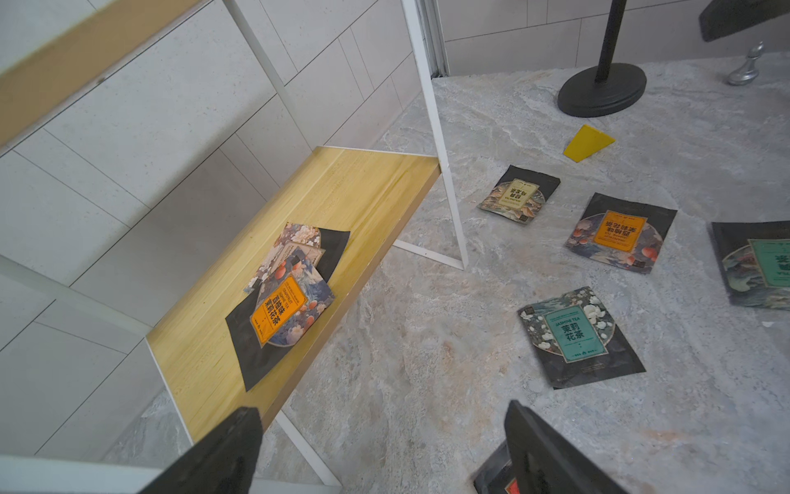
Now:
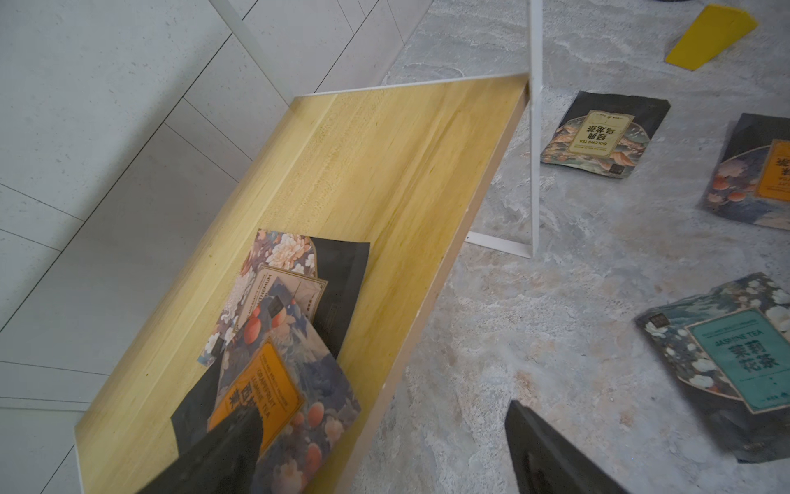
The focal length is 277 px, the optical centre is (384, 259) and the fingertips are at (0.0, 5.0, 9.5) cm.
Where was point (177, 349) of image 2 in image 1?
[226, 288]
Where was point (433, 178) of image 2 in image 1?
[387, 203]
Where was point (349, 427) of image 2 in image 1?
[329, 306]
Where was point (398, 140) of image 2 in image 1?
[373, 182]
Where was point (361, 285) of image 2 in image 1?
[343, 252]
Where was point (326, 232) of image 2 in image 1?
[328, 226]
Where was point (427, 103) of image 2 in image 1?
[392, 164]
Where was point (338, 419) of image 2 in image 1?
[324, 303]
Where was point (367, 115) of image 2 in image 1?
[359, 165]
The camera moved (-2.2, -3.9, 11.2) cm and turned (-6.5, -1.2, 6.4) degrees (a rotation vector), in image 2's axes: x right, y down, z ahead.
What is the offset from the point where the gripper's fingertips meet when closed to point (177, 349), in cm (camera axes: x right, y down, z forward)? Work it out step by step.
Match in image 1: (226, 288)
Lens distortion: small
Corrected for the turn = (226, 288) rotated by (6.5, 1.2, -6.4) degrees = (237, 273)
Shift in y = 273 - 349 = -76 px
Pixels from centre = 273 - 259 = 14 px
Depth = (focal length * move down - pixels from centre * move ahead) / shift = (277 * (-3.9) - 14 * 11.2) / (-76) = (-1080.3 - 156.8) / (-76) = -1237.1 / (-76) = 16.3 cm
Right of the camera ~ -12.2 cm
Down from the camera ~ 5.0 cm
From the fingertips = (right, down, depth) - fingertips = (-12.2, 5.0, 16.3) - (0.0, 5.0, 9.5) = (-12.2, 0.0, 6.8) cm
If I closed now, would that point be between the fingertips? no
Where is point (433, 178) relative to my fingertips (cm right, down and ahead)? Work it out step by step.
Match in image 1: (387, 203)
Lens distortion: small
Corrected for the turn = (387, 203) rotated by (6.5, 1.2, -6.4) degrees = (385, 169)
Shift in x = 385 - 433 = -48 px
Pixels from centre = 385 - 384 = 1 px
Depth = (focal length * move right - pixels from centre * move ahead) / shift = (277 * (-2.2) - 1 * 11.2) / (-48) = (-609.4 - 11.2) / (-48) = -620.6 / (-48) = 12.9 cm
Right of the camera ~ 2.3 cm
Down from the camera ~ -3.5 cm
From the fingertips = (right, down, depth) - fingertips = (2.3, -3.5, 12.9) - (0.0, 5.0, 9.5) = (2.3, -8.5, 3.4) cm
If I closed now, would that point be between the fingertips? no
